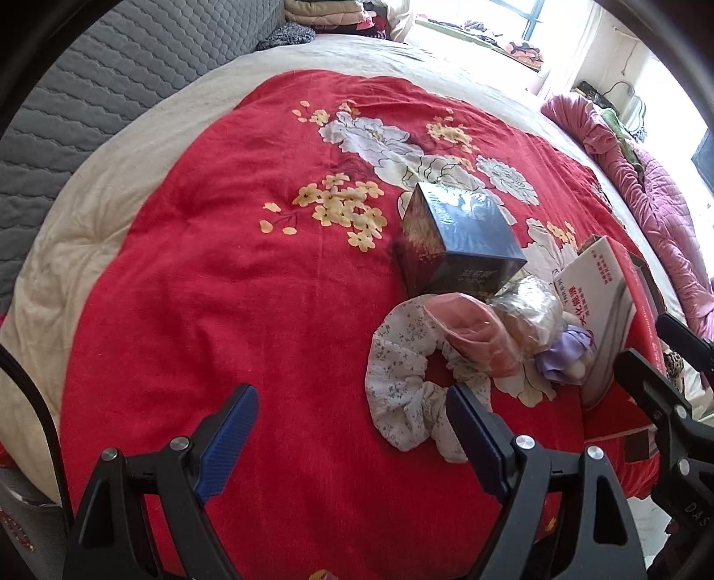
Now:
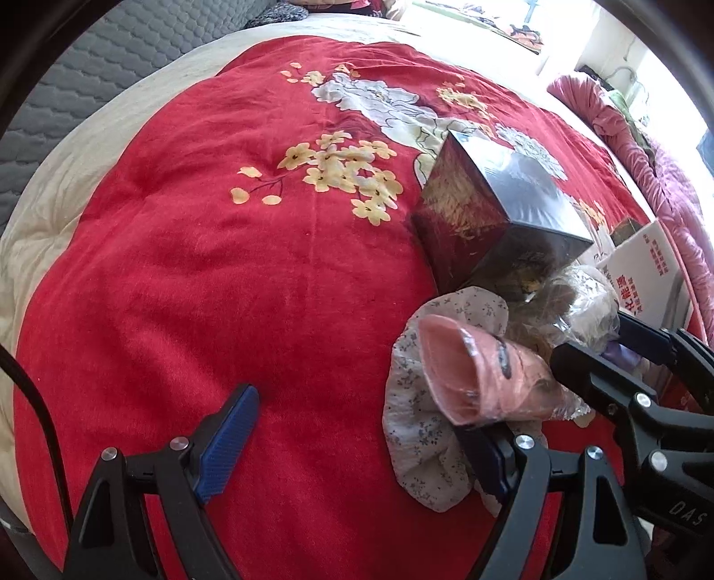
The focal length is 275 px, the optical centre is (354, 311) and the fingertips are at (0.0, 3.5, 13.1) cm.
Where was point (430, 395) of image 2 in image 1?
[400, 366]
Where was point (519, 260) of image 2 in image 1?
[462, 276]
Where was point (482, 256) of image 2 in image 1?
[432, 274]
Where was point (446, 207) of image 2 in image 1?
[414, 239]
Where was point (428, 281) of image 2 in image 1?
[401, 290]
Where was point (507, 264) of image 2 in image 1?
[454, 279]
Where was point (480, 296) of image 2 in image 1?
[433, 301]
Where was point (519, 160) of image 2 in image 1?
[471, 201]
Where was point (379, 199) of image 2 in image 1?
[368, 231]
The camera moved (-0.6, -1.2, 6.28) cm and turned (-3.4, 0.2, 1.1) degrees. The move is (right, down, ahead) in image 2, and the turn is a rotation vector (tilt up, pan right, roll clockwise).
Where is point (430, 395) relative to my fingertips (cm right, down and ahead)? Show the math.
In image 1: (400, 366)
Lens distortion: too large to triangulate
Estimated depth ≈ 10.7 cm
Right of the camera ≈ 3.1 cm
Down from the camera ≈ 3.5 cm
Offset = (right, down, depth) − fingertips = (3.1, 3.5, 10.7) − (0.0, 3.5, 13.1) = (3.1, 0.0, -2.4) cm
Would the fingertips close on that exact spot? maybe
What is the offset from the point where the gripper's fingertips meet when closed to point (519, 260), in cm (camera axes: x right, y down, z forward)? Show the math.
In image 1: (462, 276)
Lens distortion: too large to triangulate
Estimated depth ≈ 11.3 cm
Right of the camera ≈ 7.9 cm
Down from the camera ≈ -2.5 cm
Offset = (right, down, depth) − fingertips = (7.9, -2.5, 11.3) − (0.0, 3.5, 13.1) = (7.9, -6.0, -1.8) cm
Would the fingertips close on that exact spot? no
